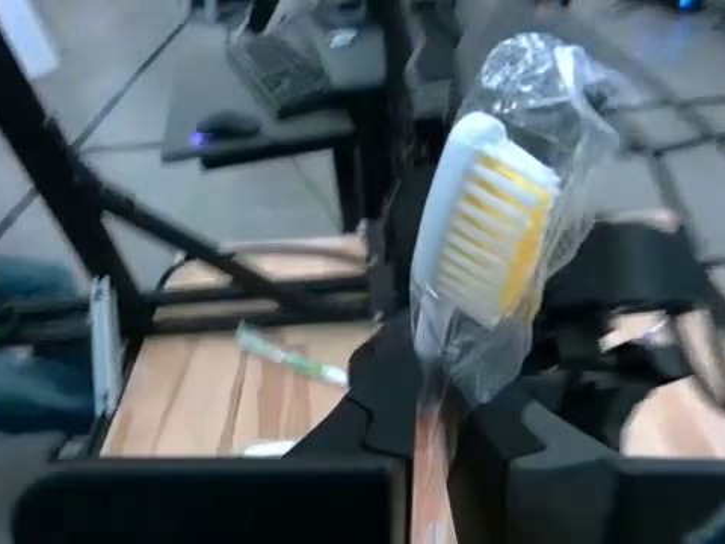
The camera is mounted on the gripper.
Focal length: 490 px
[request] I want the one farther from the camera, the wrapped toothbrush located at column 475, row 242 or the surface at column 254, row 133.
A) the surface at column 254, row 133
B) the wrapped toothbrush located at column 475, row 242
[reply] A) the surface at column 254, row 133
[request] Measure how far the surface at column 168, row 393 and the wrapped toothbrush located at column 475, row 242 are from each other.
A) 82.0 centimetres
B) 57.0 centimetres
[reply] B) 57.0 centimetres
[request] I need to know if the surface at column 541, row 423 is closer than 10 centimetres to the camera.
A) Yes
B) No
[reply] A) Yes
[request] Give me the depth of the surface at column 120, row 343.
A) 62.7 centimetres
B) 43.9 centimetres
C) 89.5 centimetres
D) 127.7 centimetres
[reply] A) 62.7 centimetres
